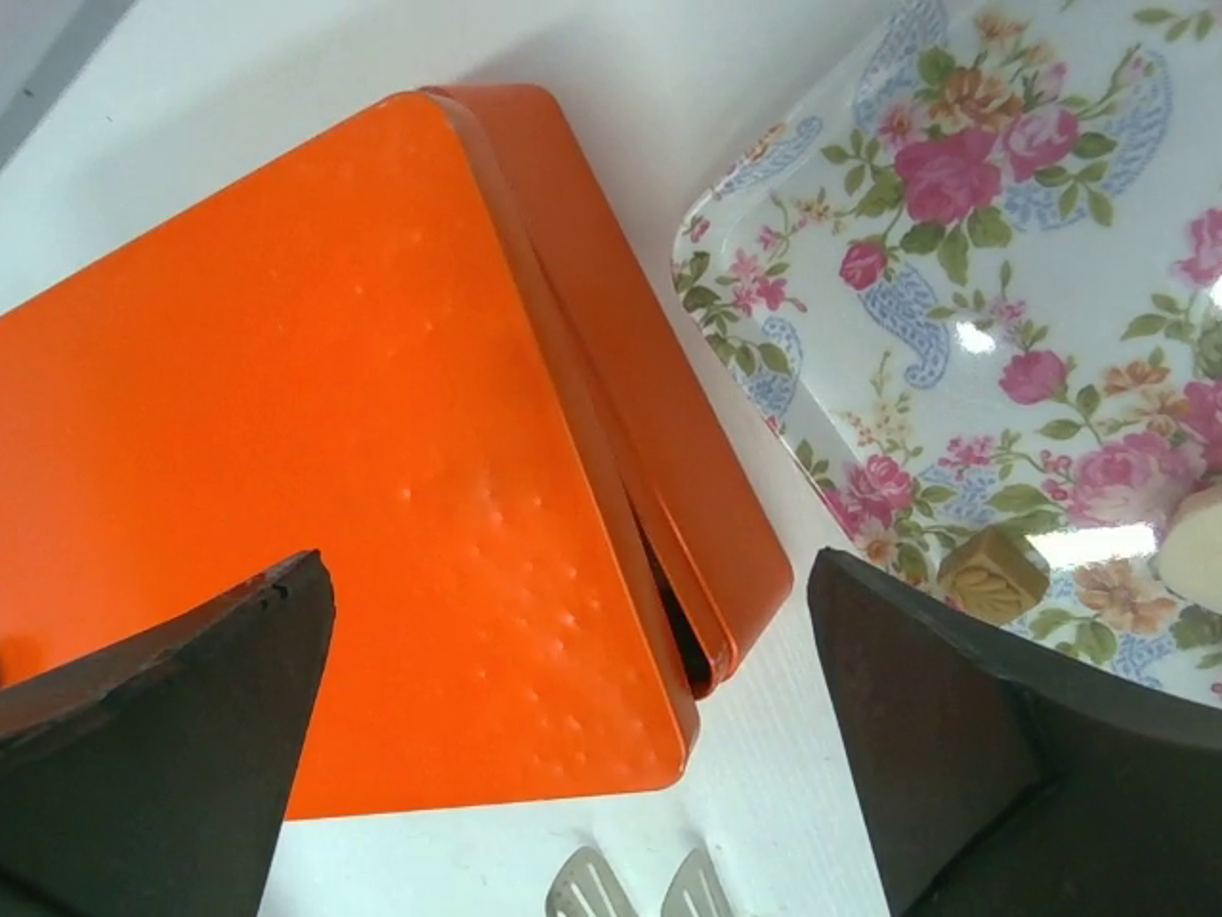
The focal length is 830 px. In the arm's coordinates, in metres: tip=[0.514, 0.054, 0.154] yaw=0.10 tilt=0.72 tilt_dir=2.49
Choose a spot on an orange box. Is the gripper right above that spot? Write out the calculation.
Orange box: at (361, 371)
Going straight down, the gripper lands at: (809, 378)
Error right in the picture ≈ -0.098 m
Error up in the picture ≈ 0.009 m
Picture right, in the arm's axes = (cos(yaw), sin(yaw)) = (cos(0.10), sin(0.10)) = (0.995, 0.100)
Picture up, in the arm's axes = (-sin(yaw), cos(yaw)) = (-0.100, 0.995)
Move = error right × picture right + error up × picture up = -0.098 × (0.995, 0.100) + 0.009 × (-0.100, 0.995) = (-0.098, -0.001) m
Goal = tip + move = (0.514, 0.054) + (-0.098, -0.001) = (0.416, 0.053) m
Length of the move = √((-0.098)² + (-0.001)²) = 0.098 m
Lined up (within 0.02 m)? 0.098 ≥ 0.02, so no
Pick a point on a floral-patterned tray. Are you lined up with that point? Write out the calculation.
Floral-patterned tray: at (1032, 277)
Going straight down, the gripper lands at: (809, 378)
Error right in the picture ≈ 0.054 m
Error up in the picture ≈ 0.036 m
Picture right, in the arm's axes = (cos(yaw), sin(yaw)) = (cos(0.10), sin(0.10)) = (0.995, 0.100)
Picture up, in the arm's axes = (-sin(yaw), cos(yaw)) = (-0.100, 0.995)
Move = error right × picture right + error up × picture up = 0.054 × (0.995, 0.100) + 0.036 × (-0.100, 0.995) = (0.050, 0.041) m
Goal = tip + move = (0.514, 0.054) + (0.050, 0.041) = (0.564, 0.095) m
Length of the move = √(0.050² + 0.041²) = 0.065 m
Lined up (within 0.02 m)? 0.065 ≥ 0.02, so no
